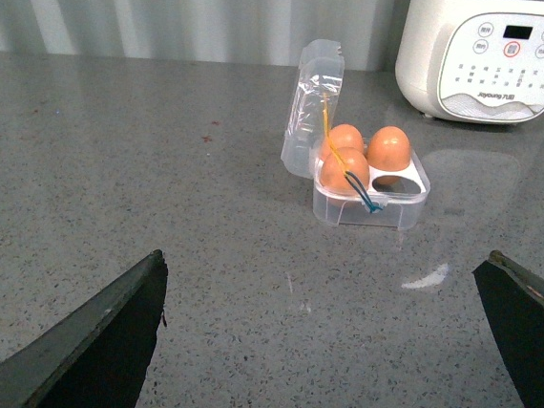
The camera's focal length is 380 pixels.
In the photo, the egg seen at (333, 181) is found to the right of the gripper.
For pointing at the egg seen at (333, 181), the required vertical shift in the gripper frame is down.
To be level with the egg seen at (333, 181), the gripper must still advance 200 millimeters.
